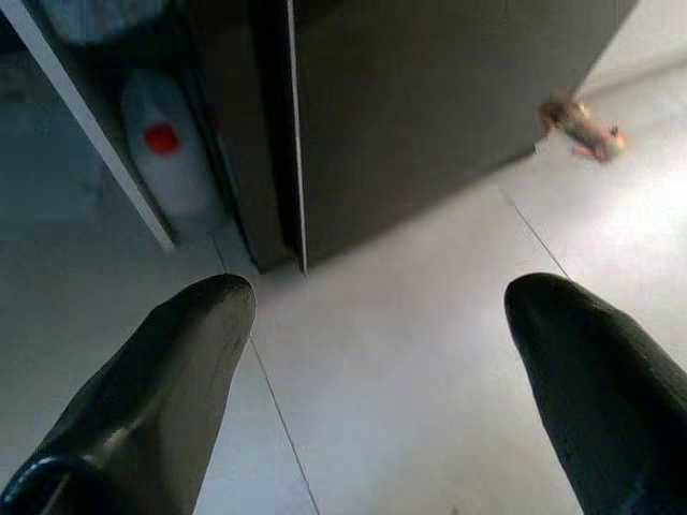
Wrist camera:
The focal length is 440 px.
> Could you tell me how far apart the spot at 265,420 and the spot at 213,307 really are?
From the spot at 265,420 to the spot at 213,307 it is 63.4 centimetres.
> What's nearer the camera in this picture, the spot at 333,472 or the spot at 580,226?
Between the spot at 333,472 and the spot at 580,226, the one more in the foreground is the spot at 333,472.
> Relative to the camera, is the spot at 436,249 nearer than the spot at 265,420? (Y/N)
N
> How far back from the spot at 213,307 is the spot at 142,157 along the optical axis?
Measured from the camera, the spot at 142,157 sits behind the spot at 213,307 by 52.6 centimetres.
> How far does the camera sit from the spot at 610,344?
The image puts the spot at 610,344 at a depth of 7.0 centimetres.
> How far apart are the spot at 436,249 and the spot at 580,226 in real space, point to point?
As the crow flies, the spot at 436,249 to the spot at 580,226 is 30.1 centimetres.
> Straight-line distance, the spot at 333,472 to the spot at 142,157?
The distance separating the spot at 333,472 and the spot at 142,157 is roughly 52.9 centimetres.
